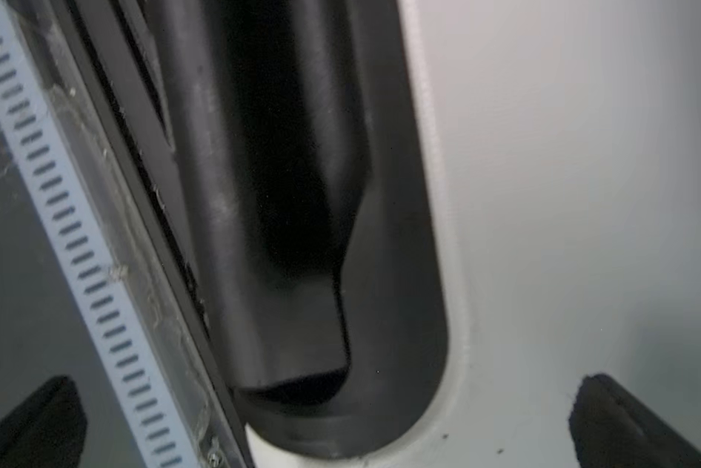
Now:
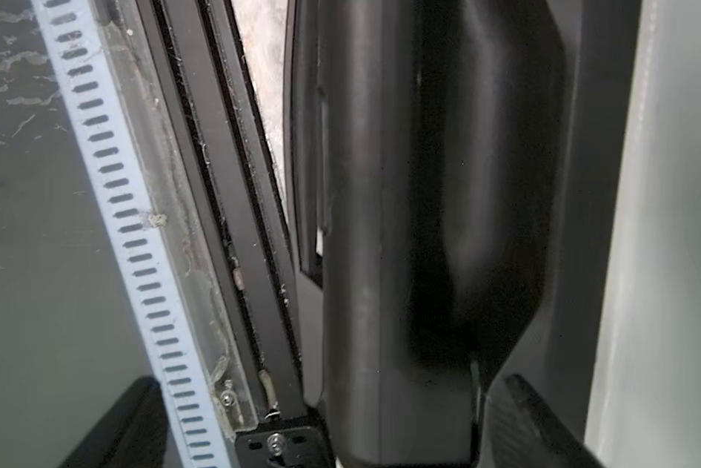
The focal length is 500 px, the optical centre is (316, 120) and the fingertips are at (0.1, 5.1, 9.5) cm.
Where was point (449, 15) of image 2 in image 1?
out of view
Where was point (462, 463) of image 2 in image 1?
[341, 369]
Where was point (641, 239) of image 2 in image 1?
[437, 81]
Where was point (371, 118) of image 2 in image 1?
[187, 30]
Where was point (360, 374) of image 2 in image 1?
[227, 290]
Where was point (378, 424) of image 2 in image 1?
[252, 344]
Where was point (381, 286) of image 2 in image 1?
[226, 193]
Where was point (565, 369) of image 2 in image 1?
[403, 237]
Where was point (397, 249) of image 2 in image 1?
[234, 154]
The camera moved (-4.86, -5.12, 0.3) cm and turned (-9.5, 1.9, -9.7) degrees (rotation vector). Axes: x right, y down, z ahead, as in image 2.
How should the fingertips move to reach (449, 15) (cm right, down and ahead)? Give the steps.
Same point in image 1: out of view, so can't triangulate
Depth by eye ≈ 13.2 cm
Right of the camera ≈ 3.5 cm
Down from the camera ≈ -2.6 cm
From the fingertips = (right, down, depth) − fingertips = (3.5, -2.6, 13.2) − (0.1, 5.1, 9.5) = (3.4, -7.7, 3.7) cm
Would closing now pinch that exact spot? no
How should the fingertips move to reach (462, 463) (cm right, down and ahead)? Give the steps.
Same point in image 1: (341, 369)
Lens distortion: small
With the camera's turn undone = (341, 369) rotated by (9.5, -1.9, 9.7) degrees = (291, 272)
Disparity in y = 272 − 463 = -191 px
Pixels from centre = 272 − 120 = 152 px
Depth = (focal length × move down − pixels from centre × move ahead) / disparity = (500 × (-5.12) − 152 × 0.3) / (-191) = (-2560 − 45.6) / (-191) = -2605.6 / (-191) = 13.6 cm
Right of the camera ≈ 4.0 cm
Down from the camera ≈ 8.7 cm
From the fingertips = (right, down, depth) − fingertips = (4.0, 8.7, 13.6) − (0.1, 5.1, 9.5) = (3.9, 3.6, 4.1) cm
Would closing now pinch that exact spot? no
